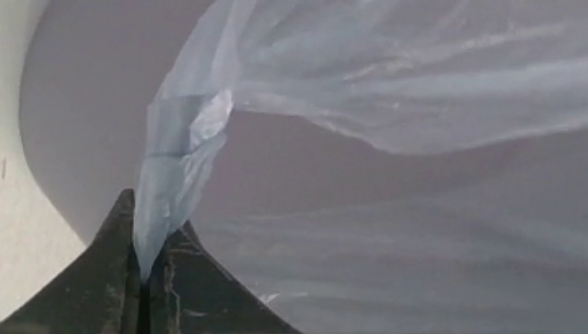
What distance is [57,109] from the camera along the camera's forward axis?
29.5 centimetres

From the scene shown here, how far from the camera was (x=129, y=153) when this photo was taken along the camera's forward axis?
0.266 metres

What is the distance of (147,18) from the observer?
0.929 feet

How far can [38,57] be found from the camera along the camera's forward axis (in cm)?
30.5

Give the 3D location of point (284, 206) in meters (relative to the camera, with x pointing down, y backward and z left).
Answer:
(0.014, -0.267, 0.005)

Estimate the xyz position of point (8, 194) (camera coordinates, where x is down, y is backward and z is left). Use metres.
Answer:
(0.015, -0.338, 0.145)

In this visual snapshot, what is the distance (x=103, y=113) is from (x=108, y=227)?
17.2 centimetres

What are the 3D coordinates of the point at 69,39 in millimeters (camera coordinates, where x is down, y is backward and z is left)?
(-56, -294, 99)

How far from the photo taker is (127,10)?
0.939ft

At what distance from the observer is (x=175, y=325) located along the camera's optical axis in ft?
0.259

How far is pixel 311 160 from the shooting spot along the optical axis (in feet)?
0.868

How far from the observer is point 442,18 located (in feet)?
0.752

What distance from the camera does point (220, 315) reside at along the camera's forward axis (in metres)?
0.083
